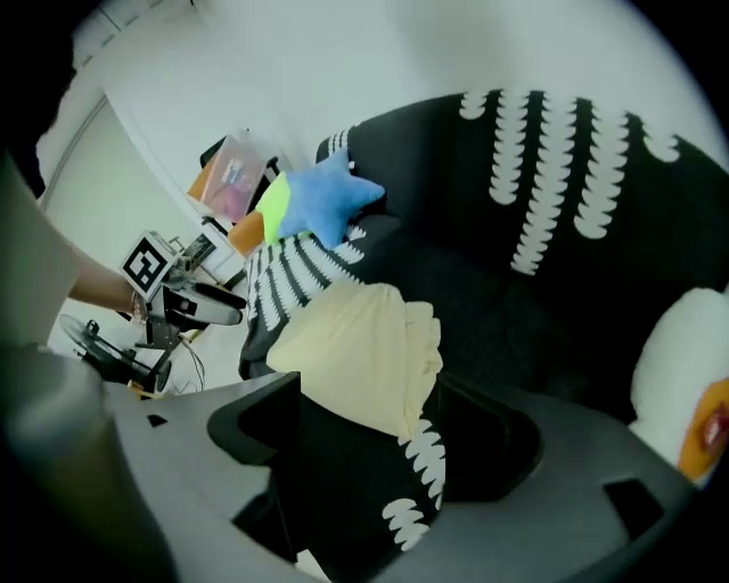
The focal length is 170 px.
[request] So how far away from us is the shorts at pixel column 358, row 353 in this picture? (Unit: meters) Answer in JSON.
[reply] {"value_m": 0.226}
[request] quick check: the spot at pixel column 381, row 448 or the spot at pixel column 525, row 264 closer to cam? Answer in JSON.
[reply] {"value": "spot at pixel column 381, row 448"}
[request] Of the spot at pixel column 365, row 428 and the spot at pixel column 411, row 267, which is a longer way from the camera? Answer in JSON.
[reply] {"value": "spot at pixel column 411, row 267"}
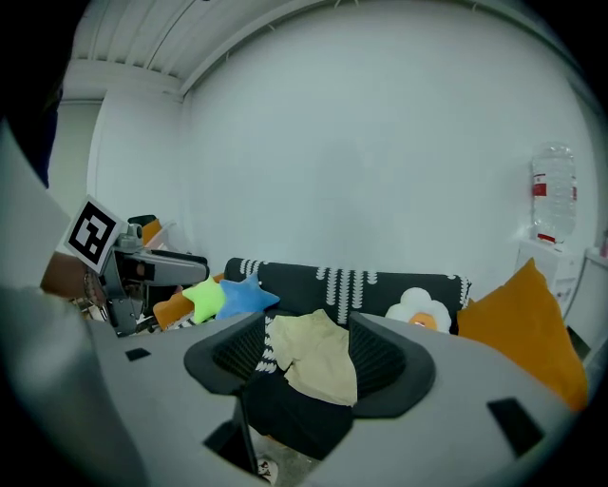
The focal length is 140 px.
[request] So how far away from us is the spot at pixel column 366, row 172 in this picture? (Unit: meters) Answer in JSON.
[reply] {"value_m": 0.588}
[request] quick check: the spot at pixel column 372, row 267 or the shorts at pixel column 318, row 358 closer to cam? Answer in JSON.
[reply] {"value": "shorts at pixel column 318, row 358"}
[request] Of the spot at pixel column 266, row 301 and the spot at pixel column 345, row 303, which is a longer way from the camera? Answer in JSON.
[reply] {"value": "spot at pixel column 266, row 301"}
